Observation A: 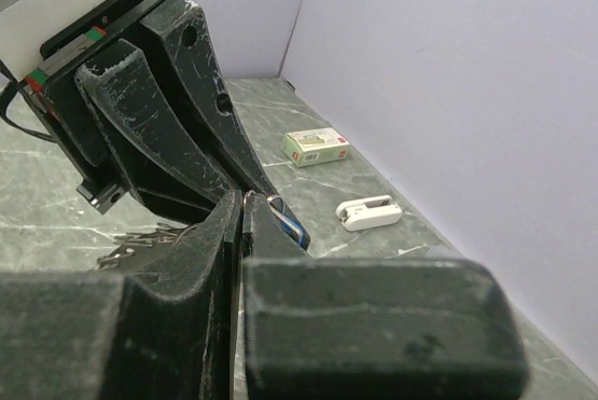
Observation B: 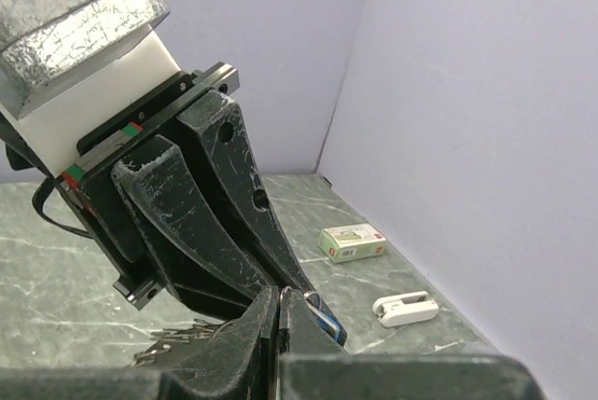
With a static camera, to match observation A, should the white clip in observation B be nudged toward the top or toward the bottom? toward the top
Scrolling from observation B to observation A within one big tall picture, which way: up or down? down
